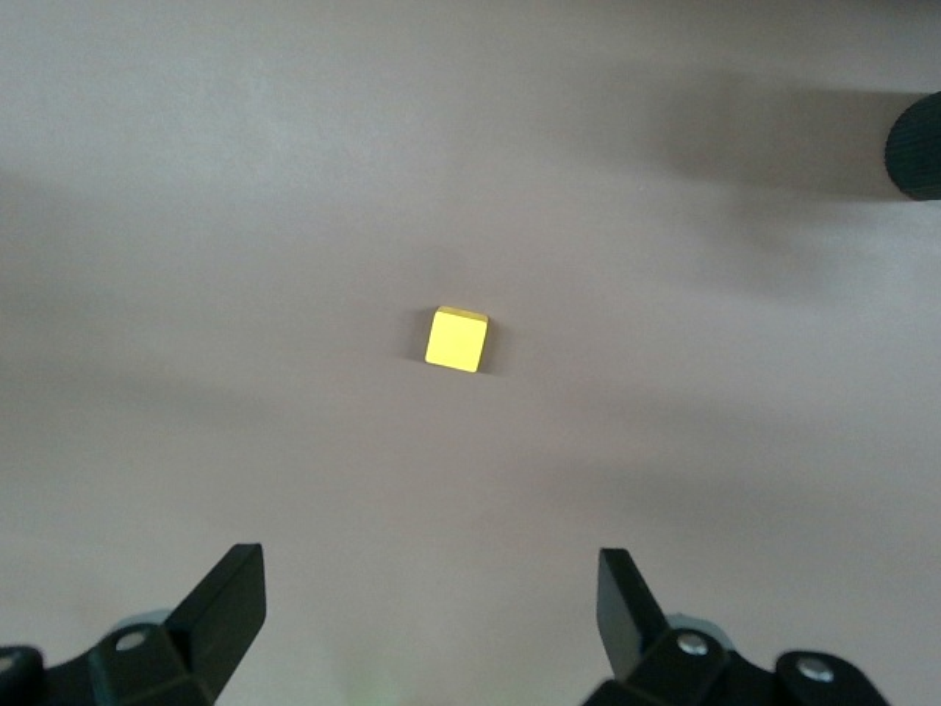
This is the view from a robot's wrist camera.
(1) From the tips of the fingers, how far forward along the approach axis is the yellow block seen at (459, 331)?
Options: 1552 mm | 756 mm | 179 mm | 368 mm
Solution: 368 mm
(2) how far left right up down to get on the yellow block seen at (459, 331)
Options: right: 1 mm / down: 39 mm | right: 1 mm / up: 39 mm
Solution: right: 1 mm / up: 39 mm
